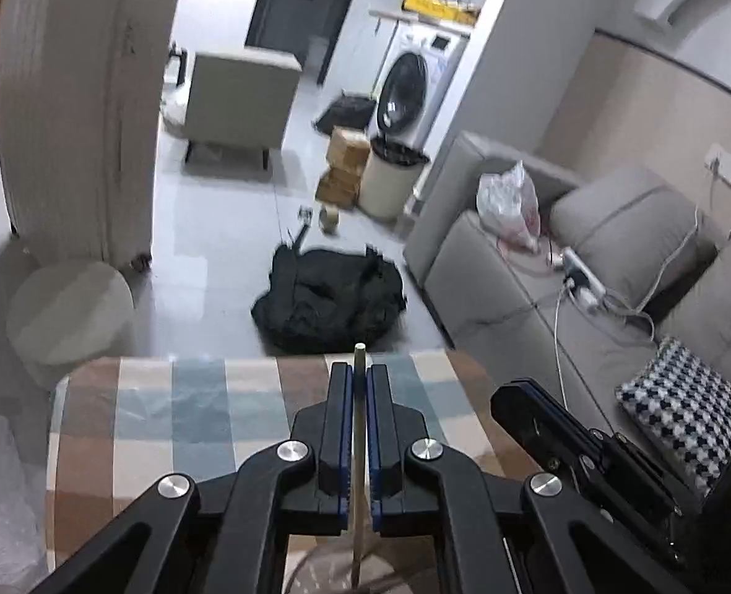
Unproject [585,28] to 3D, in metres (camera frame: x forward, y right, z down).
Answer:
(1.195, 1.013, -1.202)

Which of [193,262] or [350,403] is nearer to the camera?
[350,403]

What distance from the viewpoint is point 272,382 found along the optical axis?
0.432 m

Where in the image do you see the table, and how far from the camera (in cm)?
[184,418], 35.6 cm

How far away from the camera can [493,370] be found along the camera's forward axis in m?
0.884

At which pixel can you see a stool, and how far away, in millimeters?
(69, 304), 558 millimeters

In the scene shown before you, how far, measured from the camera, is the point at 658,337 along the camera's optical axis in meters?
0.828

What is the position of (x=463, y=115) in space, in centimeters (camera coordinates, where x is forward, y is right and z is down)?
(142.2, 41.1, -75.0)

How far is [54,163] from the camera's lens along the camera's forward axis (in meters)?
0.506

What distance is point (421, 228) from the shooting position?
1.223m

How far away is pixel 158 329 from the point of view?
0.821 meters

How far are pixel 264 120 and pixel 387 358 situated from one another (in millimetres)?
1255

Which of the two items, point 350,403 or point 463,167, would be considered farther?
point 463,167

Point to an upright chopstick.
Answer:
[356, 480]

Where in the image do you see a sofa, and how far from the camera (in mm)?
[626, 247], 864 mm

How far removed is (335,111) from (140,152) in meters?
1.563

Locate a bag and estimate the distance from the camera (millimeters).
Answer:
[330, 297], 992 millimeters

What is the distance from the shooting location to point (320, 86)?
3.048 meters

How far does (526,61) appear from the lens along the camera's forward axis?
50.81 inches

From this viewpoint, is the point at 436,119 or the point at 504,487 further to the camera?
the point at 436,119

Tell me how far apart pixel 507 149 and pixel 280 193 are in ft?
2.896

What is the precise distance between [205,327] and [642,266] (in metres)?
1.154
